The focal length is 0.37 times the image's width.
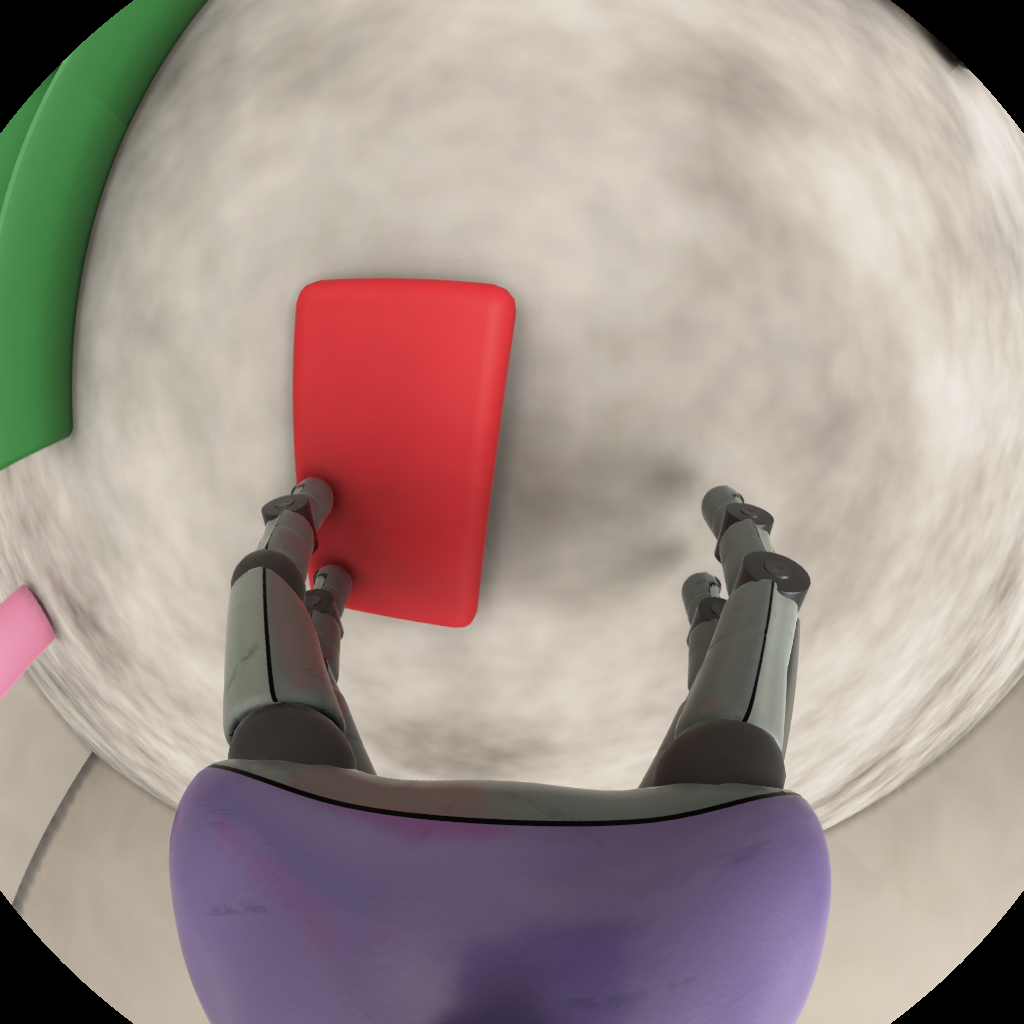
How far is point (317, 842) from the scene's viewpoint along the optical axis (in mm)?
22

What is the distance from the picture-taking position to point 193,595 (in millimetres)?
186

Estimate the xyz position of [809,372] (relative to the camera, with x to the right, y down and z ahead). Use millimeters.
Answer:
(129, -60, 123)

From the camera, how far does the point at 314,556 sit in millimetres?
146

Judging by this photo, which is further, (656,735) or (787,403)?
(656,735)

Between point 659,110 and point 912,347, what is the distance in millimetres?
172

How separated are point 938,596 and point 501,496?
1.279 feet

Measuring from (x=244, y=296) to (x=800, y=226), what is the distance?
0.236 m

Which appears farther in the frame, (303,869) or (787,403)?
(787,403)

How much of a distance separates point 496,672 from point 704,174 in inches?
9.96

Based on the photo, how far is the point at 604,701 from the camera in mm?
206

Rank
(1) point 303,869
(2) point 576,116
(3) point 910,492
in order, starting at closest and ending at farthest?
1. (1) point 303,869
2. (2) point 576,116
3. (3) point 910,492

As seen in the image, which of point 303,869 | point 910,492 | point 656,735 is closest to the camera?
point 303,869

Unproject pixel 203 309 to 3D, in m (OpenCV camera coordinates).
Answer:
(-0.139, -0.091, 0.116)

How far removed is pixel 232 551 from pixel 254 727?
0.177 metres

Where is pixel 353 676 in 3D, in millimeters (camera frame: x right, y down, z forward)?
(-96, 99, 204)

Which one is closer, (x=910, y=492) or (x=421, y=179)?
(x=421, y=179)

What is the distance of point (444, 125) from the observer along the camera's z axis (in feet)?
0.291

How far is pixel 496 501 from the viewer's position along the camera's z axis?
15.3cm

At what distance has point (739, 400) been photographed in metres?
0.132

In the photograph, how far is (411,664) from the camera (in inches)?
7.70

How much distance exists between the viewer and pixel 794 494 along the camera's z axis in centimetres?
14.8

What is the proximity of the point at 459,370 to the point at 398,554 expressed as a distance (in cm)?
7.3
